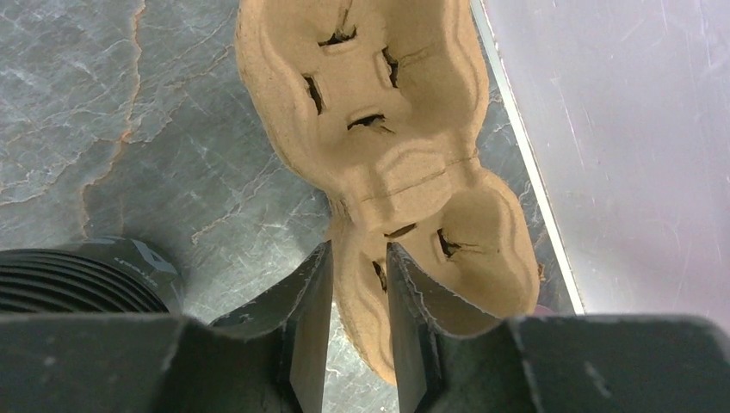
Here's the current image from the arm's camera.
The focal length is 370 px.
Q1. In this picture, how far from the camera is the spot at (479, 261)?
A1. 0.211m.

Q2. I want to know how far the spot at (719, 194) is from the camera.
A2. 0.216m.

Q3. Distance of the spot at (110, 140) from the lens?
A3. 0.199m.

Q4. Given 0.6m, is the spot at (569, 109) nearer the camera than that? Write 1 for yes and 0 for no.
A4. 1

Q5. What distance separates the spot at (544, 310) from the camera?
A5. 0.301m.

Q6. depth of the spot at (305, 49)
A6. 0.182m.

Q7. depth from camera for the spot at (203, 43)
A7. 0.206m.

